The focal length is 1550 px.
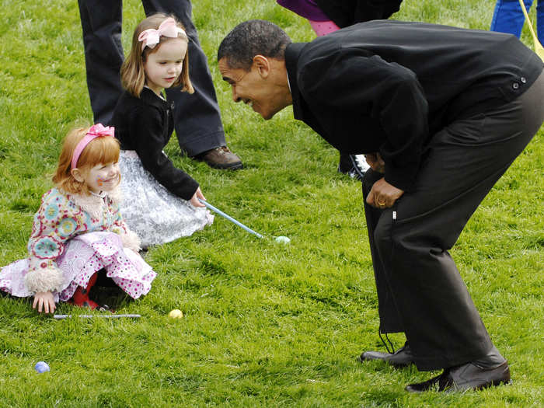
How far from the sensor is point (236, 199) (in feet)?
37.0

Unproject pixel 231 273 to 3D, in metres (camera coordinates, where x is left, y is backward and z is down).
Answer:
(0.24, -9.25, 0.42)

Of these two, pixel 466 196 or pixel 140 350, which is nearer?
pixel 466 196

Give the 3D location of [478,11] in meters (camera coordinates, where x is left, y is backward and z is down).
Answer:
(-2.19, -16.47, -2.04)

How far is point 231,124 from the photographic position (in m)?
13.3

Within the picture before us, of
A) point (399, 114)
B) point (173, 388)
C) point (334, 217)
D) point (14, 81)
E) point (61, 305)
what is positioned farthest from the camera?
point (14, 81)

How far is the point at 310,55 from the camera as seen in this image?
6.23 m

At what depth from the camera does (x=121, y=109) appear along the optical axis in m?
9.82

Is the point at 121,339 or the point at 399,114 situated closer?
the point at 399,114

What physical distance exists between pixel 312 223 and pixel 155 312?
2.38 m

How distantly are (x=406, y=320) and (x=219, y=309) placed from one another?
205 centimetres

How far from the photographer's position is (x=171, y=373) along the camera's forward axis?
23.8 ft

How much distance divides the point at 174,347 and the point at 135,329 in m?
0.38

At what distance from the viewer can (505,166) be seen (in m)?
6.54

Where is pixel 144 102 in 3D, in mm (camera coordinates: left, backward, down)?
(802, -9742, -634)

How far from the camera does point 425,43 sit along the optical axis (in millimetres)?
6309

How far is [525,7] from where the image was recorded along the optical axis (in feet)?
41.2

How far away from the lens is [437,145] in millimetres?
6375

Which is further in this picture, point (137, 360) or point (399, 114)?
point (137, 360)

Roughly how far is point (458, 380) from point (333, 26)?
538 centimetres

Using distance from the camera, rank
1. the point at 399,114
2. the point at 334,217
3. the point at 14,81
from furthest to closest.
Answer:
the point at 14,81, the point at 334,217, the point at 399,114

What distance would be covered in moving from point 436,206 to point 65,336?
2.36 m

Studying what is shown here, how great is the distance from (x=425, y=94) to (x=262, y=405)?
151 centimetres
